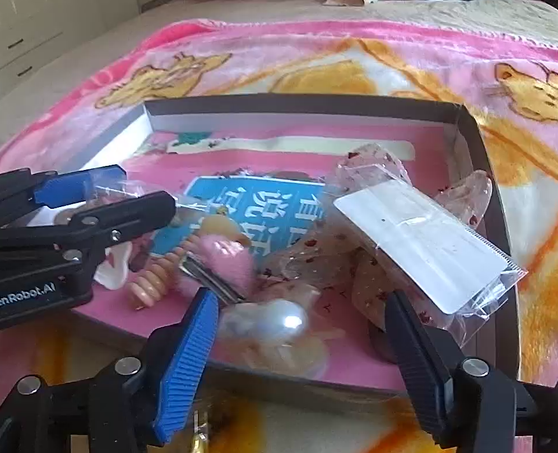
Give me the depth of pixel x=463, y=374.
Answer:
6.9 cm from the camera.
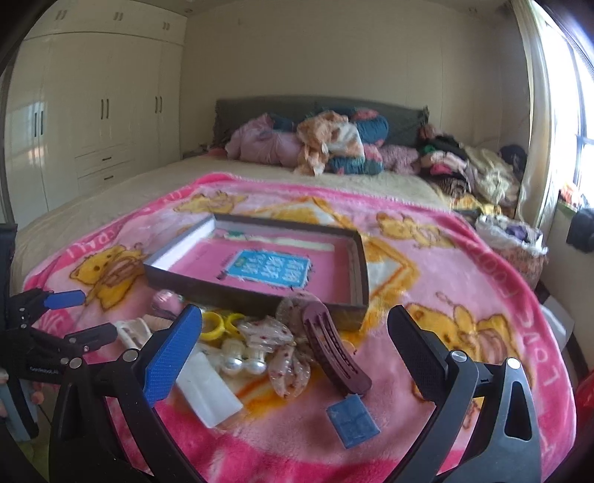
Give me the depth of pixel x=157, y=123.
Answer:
213.7 cm from the camera.
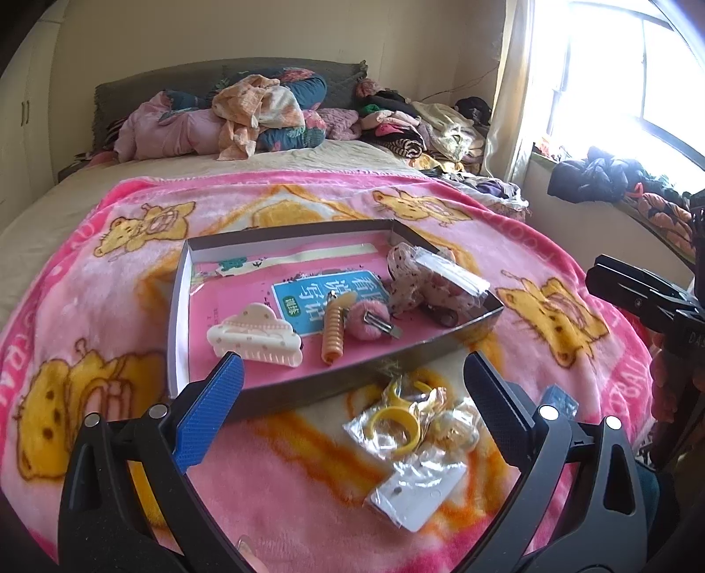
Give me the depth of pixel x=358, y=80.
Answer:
166.0 cm from the camera.
